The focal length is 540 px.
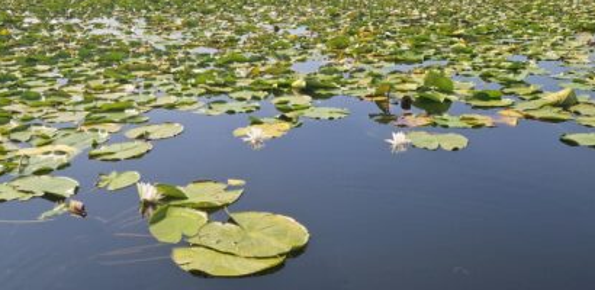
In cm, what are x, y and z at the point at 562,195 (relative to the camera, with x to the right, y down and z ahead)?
(148, 28, 299)

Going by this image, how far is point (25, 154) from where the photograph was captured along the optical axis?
144 inches

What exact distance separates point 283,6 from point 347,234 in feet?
51.3

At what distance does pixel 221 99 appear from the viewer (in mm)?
5270

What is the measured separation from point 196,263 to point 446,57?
581 cm

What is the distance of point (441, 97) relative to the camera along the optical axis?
4.76 meters

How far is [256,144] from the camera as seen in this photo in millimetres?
3935

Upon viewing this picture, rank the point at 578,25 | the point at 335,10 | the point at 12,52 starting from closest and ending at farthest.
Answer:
the point at 12,52 < the point at 578,25 < the point at 335,10

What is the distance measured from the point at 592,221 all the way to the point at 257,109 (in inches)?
116

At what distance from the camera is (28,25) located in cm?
1208

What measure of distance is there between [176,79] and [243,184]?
333 cm

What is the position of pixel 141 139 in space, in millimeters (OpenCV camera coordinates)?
(-1185, -39, 4078)

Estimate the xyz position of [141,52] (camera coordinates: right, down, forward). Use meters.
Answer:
(-2.34, -1.38, 8.02)

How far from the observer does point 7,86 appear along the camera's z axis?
18.8ft

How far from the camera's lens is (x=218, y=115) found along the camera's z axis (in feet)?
15.8

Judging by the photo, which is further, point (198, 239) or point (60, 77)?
point (60, 77)

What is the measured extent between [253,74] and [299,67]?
93cm

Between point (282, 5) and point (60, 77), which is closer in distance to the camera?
point (60, 77)

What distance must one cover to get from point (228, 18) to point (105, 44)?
518cm

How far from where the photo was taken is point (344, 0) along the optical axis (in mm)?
19012

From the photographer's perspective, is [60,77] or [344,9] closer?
[60,77]

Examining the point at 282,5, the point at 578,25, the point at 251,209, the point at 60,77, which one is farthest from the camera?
the point at 282,5

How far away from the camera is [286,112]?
4700mm
